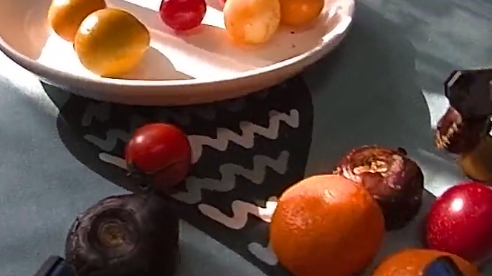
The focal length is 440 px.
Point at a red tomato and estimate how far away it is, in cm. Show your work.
Location: (158, 150)
Opposite edges: (134, 133), (187, 173)
Size in the image = √((187 - 134)² + (173 - 133)²) = 66 px
True size ≈ 2.9 cm
Distance = focal length · true size / size in the image = 440 · 2.9 / 66 = 19.3 cm
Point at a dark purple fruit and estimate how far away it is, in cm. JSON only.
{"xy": [122, 248], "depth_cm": 15.1}
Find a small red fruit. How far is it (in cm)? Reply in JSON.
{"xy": [468, 219], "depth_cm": 16.2}
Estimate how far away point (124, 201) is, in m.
0.165
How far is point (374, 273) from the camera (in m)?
0.146
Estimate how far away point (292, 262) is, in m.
0.158
